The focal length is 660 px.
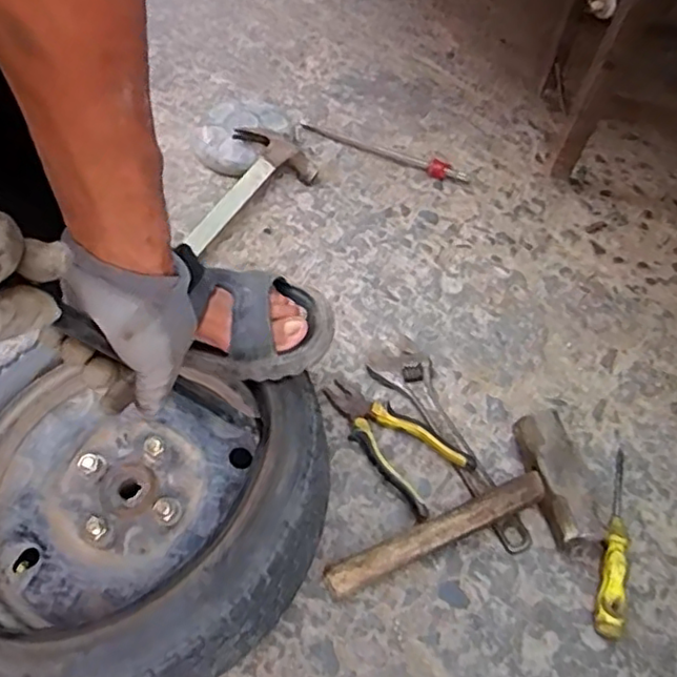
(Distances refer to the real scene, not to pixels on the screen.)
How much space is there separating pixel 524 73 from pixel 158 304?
3.065ft

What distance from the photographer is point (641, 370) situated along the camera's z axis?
816mm

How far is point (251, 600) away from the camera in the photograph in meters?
0.576

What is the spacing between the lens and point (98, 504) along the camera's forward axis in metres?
0.680

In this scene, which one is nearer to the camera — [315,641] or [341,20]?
[315,641]

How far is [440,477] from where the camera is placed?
0.743 meters

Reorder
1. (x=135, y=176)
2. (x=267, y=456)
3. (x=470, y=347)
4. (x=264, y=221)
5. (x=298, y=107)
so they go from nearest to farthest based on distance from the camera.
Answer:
(x=135, y=176) → (x=267, y=456) → (x=470, y=347) → (x=264, y=221) → (x=298, y=107)

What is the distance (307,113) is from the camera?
41.76 inches

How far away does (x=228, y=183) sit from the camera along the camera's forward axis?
987mm

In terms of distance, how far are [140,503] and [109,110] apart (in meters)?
0.458

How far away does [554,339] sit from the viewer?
83.9 cm

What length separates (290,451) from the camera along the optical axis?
631 millimetres

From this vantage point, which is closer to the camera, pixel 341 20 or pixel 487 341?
pixel 487 341

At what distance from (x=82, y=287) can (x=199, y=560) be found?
0.298 m

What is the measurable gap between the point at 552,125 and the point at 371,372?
53.9 centimetres

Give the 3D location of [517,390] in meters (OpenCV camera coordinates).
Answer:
(0.217, 0.063, 0.801)

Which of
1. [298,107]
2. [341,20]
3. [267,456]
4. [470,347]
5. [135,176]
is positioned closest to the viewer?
[135,176]

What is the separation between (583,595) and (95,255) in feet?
1.899

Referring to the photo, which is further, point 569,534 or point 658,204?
point 658,204

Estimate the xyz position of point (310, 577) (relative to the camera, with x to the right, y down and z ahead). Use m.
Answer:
(-0.029, 0.248, 0.686)

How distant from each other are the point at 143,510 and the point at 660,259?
2.440 feet

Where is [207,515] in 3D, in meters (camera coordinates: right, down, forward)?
(-0.131, 0.177, 0.662)

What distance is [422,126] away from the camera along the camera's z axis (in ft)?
3.459
